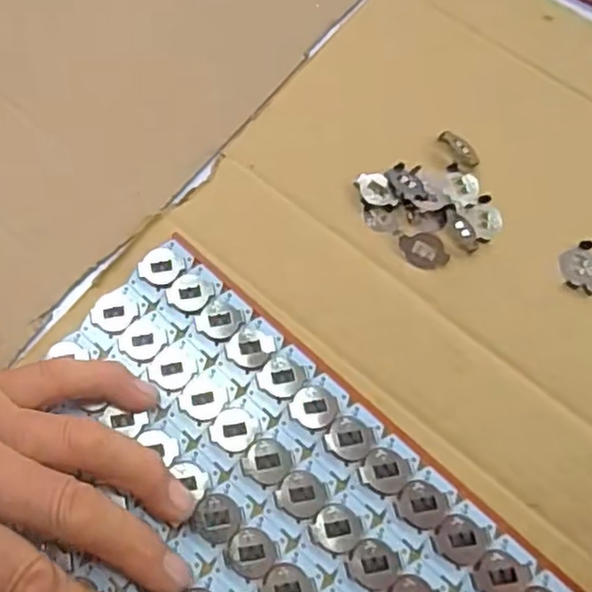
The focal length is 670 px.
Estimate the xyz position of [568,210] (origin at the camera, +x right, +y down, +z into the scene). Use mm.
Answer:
(121, -41, 336)

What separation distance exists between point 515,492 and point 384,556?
0.06 meters

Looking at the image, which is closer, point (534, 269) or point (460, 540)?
point (460, 540)

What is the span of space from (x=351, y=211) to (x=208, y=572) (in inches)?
6.72

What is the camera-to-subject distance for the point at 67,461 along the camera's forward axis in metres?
0.24

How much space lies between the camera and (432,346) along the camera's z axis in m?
0.31

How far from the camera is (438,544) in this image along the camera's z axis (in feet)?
0.92

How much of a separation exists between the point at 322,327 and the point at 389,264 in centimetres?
4.5

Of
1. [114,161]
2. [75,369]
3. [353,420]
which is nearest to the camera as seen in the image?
[75,369]

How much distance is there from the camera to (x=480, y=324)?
31.9cm

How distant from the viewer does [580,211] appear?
1.103ft

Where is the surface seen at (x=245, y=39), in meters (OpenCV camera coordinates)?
(-0.034, -0.159, 0.401)

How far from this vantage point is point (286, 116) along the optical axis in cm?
33.4

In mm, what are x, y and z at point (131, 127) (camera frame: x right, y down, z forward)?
(-114, -115, 433)

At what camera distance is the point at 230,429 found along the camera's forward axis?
28.1cm

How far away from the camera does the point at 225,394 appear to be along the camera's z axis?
0.29 metres

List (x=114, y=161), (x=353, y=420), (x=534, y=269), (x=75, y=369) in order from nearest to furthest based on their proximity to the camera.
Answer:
(x=75, y=369), (x=353, y=420), (x=534, y=269), (x=114, y=161)

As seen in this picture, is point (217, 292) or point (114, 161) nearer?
point (217, 292)

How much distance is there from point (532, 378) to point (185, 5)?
0.28 metres

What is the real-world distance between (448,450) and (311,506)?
62mm

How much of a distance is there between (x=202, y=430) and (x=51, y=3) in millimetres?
285

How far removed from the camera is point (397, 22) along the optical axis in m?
0.36
